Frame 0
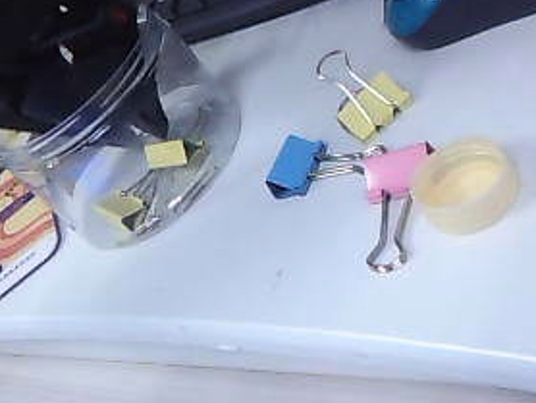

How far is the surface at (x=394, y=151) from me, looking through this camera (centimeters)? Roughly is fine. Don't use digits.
thirty-two centimetres
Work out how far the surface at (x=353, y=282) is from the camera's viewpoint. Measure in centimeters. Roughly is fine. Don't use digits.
thirty centimetres
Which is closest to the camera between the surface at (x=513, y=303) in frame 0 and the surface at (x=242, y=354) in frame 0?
the surface at (x=513, y=303) in frame 0
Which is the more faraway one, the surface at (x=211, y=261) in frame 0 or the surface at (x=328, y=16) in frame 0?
the surface at (x=328, y=16) in frame 0
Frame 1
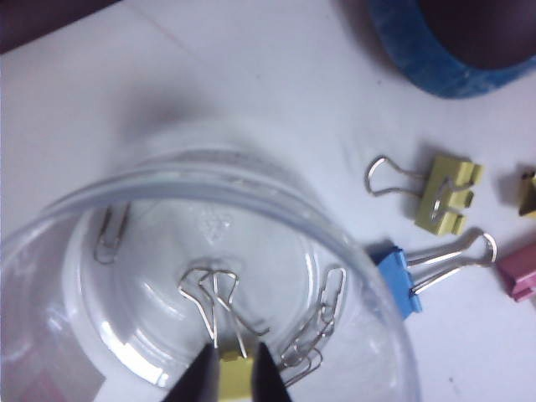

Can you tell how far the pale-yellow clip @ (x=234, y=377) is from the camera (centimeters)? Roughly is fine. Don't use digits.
thirteen centimetres
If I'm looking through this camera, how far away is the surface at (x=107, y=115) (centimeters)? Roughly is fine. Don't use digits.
twelve centimetres
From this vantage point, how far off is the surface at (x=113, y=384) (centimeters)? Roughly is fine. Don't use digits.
fourteen centimetres
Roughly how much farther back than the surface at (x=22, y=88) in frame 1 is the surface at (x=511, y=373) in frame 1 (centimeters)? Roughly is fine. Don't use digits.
three centimetres
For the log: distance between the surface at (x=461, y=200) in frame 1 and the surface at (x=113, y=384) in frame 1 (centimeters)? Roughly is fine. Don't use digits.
fourteen centimetres
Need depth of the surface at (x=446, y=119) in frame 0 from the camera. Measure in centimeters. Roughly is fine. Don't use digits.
thirty-three centimetres
